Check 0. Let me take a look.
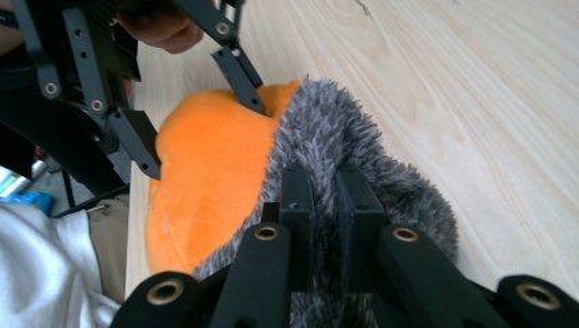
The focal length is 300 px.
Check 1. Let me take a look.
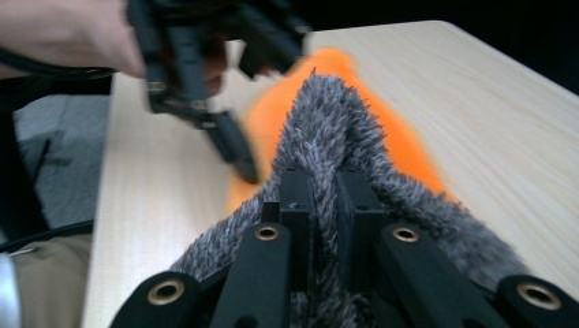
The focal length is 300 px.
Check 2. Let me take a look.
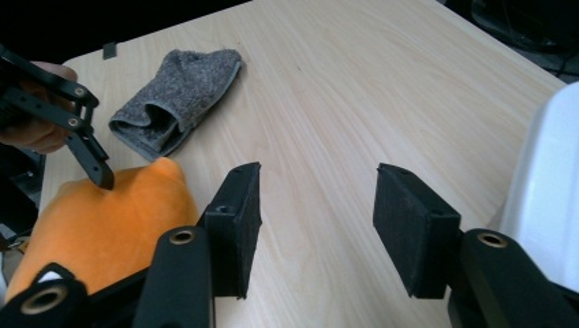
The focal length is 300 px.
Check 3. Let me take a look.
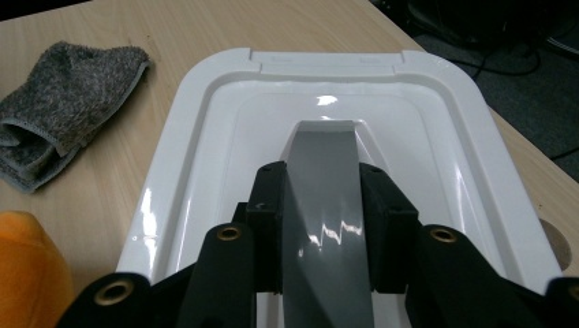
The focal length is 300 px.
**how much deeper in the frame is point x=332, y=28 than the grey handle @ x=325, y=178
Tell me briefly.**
Just about 32.3 cm.

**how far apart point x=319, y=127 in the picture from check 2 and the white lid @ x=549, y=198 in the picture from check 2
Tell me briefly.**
Just about 23.5 cm.

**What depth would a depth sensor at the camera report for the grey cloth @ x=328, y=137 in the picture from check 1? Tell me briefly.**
About 10.3 cm from the camera.

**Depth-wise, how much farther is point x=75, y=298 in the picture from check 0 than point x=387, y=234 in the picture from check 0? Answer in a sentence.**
Point x=75, y=298 in the picture from check 0 is farther by 19.6 cm.

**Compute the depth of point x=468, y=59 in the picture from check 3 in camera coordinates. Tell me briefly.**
141.1 cm or so.

